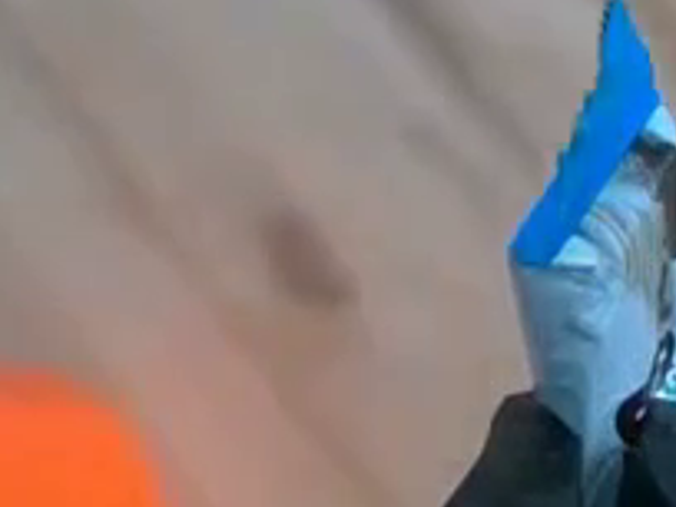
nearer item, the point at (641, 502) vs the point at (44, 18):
the point at (641, 502)
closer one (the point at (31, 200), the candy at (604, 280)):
the candy at (604, 280)
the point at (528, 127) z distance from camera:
28cm
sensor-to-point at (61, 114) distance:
34cm
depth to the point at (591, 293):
9cm
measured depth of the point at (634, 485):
9cm
